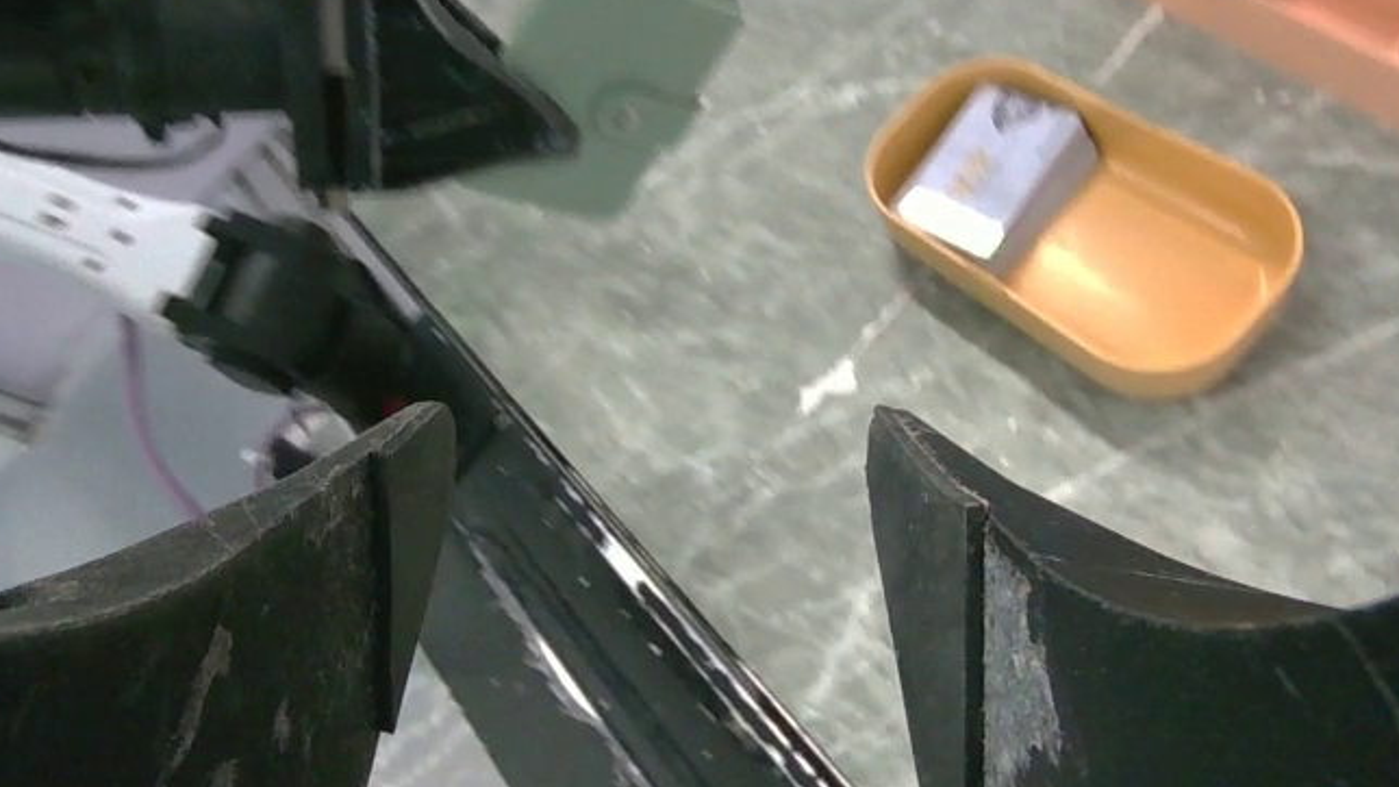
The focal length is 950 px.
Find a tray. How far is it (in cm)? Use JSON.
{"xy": [1148, 288], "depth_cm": 42.3}
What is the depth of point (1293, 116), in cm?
43.4
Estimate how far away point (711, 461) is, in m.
0.48
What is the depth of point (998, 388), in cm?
43.7
